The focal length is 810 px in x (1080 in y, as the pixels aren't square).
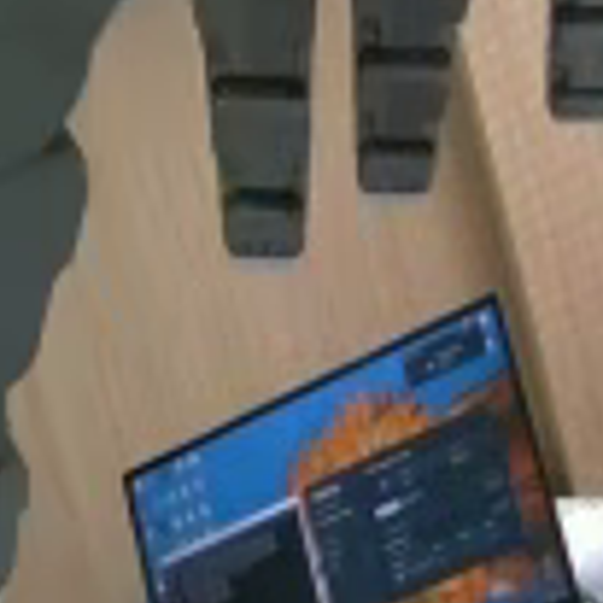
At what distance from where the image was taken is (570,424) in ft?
7.990

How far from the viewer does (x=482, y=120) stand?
8.247ft

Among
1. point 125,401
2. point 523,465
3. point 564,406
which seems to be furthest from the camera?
point 125,401

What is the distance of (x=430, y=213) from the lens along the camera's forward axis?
9.101 ft

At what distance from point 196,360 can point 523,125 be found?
1226 mm

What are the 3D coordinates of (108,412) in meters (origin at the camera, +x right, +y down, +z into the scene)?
(-0.655, 0.291, 2.796)

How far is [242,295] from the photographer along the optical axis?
2799 millimetres

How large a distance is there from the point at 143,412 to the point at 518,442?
197.9 centimetres

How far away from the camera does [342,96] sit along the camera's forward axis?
282.8cm

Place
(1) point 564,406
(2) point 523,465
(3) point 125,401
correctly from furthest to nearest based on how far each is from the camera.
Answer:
(3) point 125,401 > (1) point 564,406 > (2) point 523,465

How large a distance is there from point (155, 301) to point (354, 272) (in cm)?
68.3

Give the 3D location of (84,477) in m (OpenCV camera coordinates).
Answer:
(-0.736, 0.456, 2.783)

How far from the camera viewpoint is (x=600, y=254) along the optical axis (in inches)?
96.78

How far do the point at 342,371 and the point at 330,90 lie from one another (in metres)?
1.869

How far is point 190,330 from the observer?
2.801 metres

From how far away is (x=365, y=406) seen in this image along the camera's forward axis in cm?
105.1

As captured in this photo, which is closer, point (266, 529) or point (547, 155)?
point (266, 529)

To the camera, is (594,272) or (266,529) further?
(594,272)

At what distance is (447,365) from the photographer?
102.9 centimetres

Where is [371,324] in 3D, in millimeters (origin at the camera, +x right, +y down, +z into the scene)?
(243, 63, 2760)

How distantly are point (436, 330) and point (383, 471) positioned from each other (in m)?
0.154

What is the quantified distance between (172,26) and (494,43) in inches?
43.25

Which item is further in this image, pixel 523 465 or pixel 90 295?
pixel 90 295
